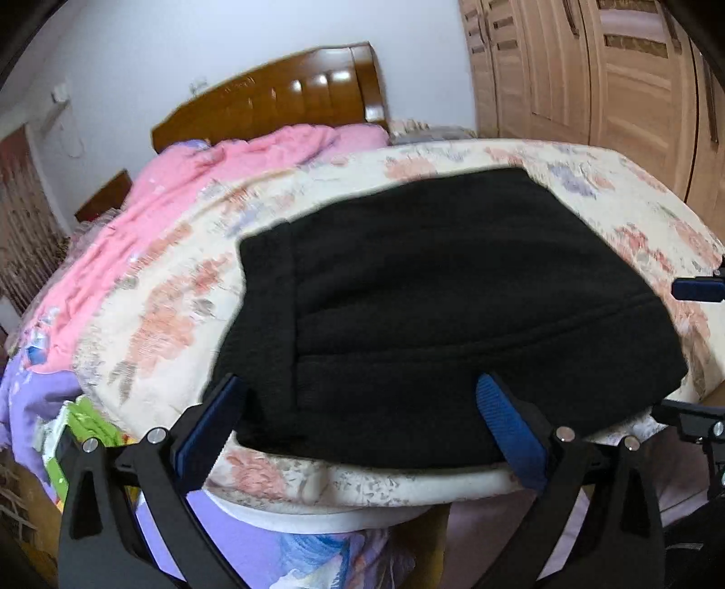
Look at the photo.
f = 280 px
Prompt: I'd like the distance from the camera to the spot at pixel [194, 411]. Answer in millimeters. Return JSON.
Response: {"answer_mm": 80}

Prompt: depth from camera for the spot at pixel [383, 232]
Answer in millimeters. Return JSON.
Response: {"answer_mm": 187}

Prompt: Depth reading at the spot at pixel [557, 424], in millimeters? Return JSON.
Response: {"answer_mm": 87}

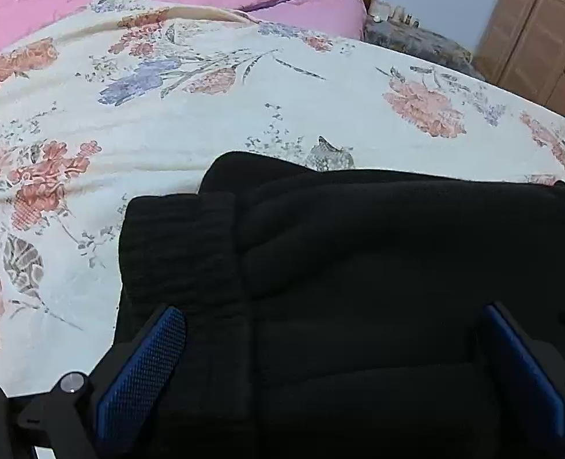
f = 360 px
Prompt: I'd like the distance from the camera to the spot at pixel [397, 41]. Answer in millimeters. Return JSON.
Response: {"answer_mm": 1211}

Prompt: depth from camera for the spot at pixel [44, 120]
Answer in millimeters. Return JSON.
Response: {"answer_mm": 231}

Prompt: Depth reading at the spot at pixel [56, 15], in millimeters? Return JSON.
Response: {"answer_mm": 497}

